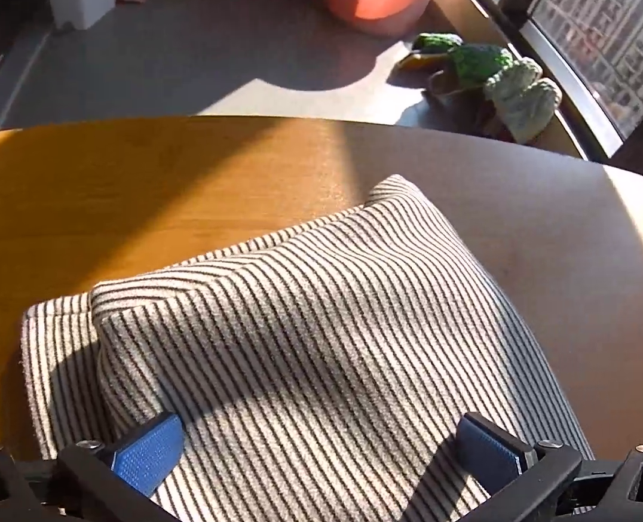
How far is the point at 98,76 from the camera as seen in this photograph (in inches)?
38.09

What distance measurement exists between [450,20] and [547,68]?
18.00 inches

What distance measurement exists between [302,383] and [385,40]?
135.2 centimetres

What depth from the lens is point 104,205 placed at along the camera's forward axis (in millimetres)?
200

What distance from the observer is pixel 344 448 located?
0.144m

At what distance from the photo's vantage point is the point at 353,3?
47.12 inches

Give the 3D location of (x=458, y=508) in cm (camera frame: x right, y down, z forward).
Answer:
(4.8, 8.3, 13.2)

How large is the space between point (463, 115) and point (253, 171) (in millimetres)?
1052

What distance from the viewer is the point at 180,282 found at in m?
0.155

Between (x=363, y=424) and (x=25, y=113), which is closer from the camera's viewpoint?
(x=363, y=424)

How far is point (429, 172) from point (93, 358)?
0.653 feet

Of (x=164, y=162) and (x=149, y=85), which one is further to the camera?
(x=149, y=85)

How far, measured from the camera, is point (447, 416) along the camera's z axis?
0.154 meters

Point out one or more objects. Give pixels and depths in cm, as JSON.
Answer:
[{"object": "wooden table", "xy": [16, 201], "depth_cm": 19.3}]

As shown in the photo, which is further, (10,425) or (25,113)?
(25,113)

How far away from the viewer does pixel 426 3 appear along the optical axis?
1207 millimetres

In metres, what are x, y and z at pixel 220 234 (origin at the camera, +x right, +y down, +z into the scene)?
(-0.046, -0.013, 0.201)

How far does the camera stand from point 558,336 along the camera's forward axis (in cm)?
20.9
